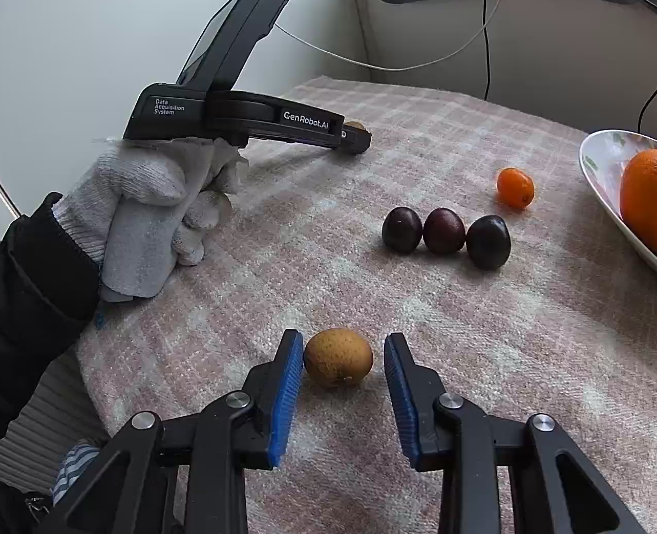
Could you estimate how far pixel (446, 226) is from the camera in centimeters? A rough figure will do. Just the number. 16
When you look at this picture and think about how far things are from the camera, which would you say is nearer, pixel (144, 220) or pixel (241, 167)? pixel (144, 220)
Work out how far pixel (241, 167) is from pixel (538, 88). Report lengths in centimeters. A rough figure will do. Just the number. 41
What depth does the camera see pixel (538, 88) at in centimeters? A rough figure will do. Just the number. 31
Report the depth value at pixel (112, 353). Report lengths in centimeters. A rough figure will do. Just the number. 16
